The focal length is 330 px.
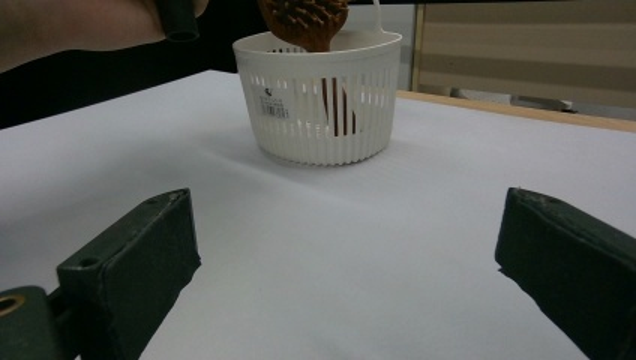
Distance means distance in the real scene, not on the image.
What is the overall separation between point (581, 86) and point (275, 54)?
1.337 meters

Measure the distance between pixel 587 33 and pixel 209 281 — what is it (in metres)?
1.396

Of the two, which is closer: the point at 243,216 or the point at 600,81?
the point at 243,216

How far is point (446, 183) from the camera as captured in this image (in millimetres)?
266

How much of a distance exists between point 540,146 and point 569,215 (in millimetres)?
286

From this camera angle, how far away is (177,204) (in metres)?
0.082

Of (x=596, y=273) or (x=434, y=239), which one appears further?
(x=434, y=239)

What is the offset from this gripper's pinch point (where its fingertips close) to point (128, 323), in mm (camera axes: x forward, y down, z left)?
(-48, 22, 46)

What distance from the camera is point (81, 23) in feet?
0.709

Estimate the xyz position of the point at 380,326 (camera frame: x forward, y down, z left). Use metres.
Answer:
(0.162, 0.073, -0.031)

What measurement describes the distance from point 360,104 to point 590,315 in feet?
0.749

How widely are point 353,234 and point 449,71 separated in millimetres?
1374

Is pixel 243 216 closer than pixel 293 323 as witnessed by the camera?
No

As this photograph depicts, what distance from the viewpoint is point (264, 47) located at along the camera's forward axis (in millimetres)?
357

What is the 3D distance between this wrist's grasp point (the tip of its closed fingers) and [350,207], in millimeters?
137

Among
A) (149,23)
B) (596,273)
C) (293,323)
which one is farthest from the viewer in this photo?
(149,23)

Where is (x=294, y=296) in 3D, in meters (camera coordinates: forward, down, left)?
(0.181, 0.065, 0.013)

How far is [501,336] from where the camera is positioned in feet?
0.503

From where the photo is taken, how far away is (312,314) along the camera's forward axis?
17.1cm

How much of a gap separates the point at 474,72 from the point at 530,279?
1.456 metres

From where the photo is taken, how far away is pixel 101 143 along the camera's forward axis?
1.272ft

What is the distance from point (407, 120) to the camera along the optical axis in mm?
383

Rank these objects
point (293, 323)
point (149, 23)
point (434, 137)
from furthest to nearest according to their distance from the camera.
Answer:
point (434, 137) → point (149, 23) → point (293, 323)

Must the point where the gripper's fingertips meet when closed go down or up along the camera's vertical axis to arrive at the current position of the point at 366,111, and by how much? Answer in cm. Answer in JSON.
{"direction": "up", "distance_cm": 6.5}

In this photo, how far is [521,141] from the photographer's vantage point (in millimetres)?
320

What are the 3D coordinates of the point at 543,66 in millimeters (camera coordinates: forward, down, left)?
(1179, -412, -826)

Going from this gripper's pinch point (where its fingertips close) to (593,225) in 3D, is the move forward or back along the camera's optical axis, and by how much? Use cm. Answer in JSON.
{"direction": "back", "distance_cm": 4.3}
